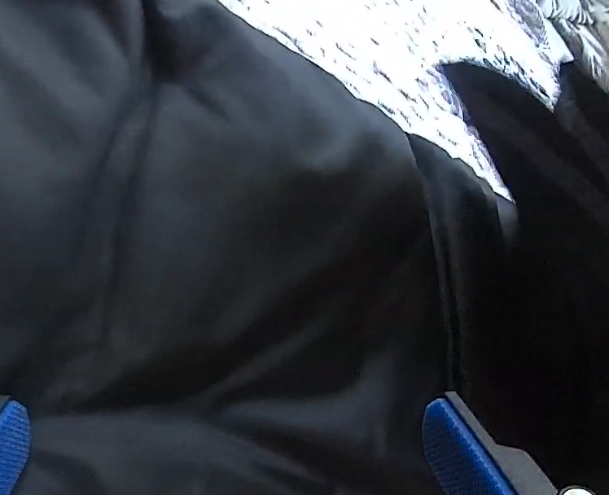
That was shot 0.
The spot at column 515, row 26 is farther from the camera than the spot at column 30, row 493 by 59.4 centimeters.
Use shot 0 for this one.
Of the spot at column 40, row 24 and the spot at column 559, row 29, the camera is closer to the spot at column 40, row 24.
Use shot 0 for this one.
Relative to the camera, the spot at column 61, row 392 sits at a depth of 11.3 centimeters.
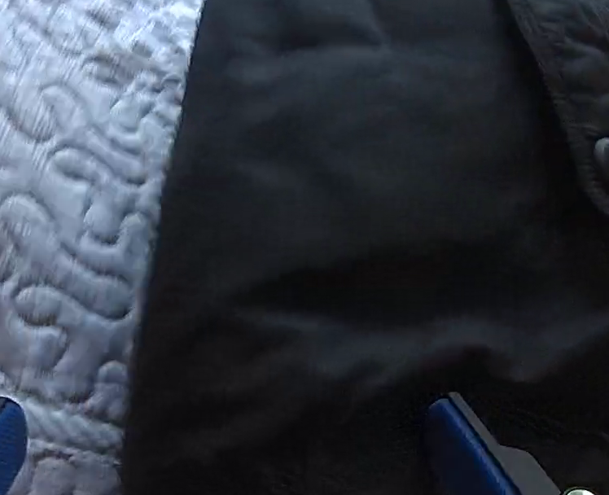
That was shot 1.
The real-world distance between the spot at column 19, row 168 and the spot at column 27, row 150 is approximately 1.0 centimeters.
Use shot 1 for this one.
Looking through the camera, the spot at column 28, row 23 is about 21.4 centimeters away.
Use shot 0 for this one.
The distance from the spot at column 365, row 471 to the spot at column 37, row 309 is 12.2 centimeters.
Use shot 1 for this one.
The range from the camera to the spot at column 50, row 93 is 20.6 centimeters.
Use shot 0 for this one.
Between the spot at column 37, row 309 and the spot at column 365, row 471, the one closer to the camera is the spot at column 37, row 309.
